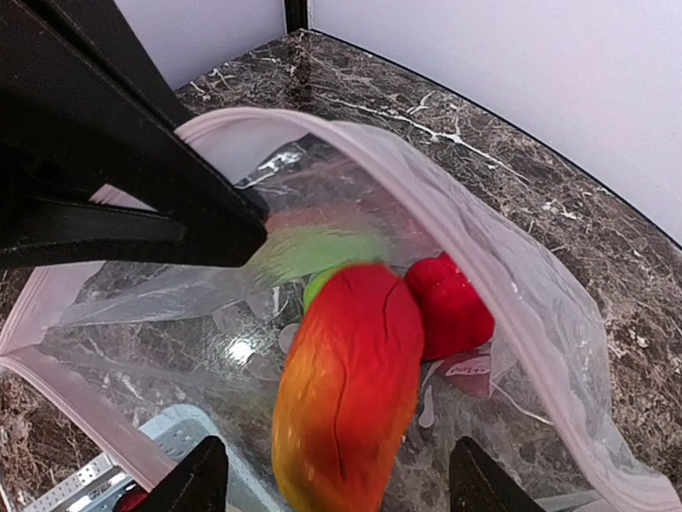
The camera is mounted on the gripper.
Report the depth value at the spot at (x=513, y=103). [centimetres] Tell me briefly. It's roughly 46.7 cm from the lens.
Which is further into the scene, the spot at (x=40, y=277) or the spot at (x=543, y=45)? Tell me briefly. I think the spot at (x=543, y=45).
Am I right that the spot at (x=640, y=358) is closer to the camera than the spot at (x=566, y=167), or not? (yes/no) Yes.
